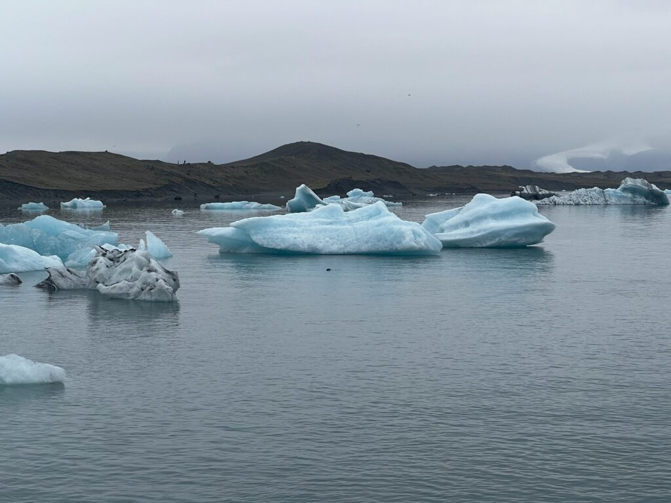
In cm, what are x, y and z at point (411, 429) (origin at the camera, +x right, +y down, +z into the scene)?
(103, 242, 1165)

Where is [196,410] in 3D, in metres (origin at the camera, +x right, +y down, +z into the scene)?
(-2.03, 2.34, 12.58)

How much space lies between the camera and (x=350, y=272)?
95.0 ft

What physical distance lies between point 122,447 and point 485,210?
28.1 metres

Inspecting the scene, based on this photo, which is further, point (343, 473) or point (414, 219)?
point (414, 219)

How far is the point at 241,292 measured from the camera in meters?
24.4

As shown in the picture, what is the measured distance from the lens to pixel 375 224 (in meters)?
33.9

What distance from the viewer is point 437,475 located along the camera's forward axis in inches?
397

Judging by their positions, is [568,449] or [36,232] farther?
[36,232]

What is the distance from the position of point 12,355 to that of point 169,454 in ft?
15.3

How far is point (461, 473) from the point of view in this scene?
1014cm

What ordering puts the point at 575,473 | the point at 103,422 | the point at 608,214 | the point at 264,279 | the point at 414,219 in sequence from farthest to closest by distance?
the point at 608,214, the point at 414,219, the point at 264,279, the point at 103,422, the point at 575,473

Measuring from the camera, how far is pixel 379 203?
34562 mm

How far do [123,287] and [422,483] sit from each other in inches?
594

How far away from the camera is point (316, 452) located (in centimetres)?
1086

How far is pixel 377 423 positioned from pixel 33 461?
14.8 feet

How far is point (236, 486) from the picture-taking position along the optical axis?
9.74m

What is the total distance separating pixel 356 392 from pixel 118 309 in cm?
994

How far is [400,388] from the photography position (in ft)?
45.2

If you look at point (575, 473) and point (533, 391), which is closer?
point (575, 473)

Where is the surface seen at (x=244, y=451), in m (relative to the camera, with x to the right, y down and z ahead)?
(-1.16, 2.53, 10.87)

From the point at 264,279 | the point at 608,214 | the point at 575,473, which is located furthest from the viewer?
the point at 608,214

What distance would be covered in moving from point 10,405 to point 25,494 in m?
3.55
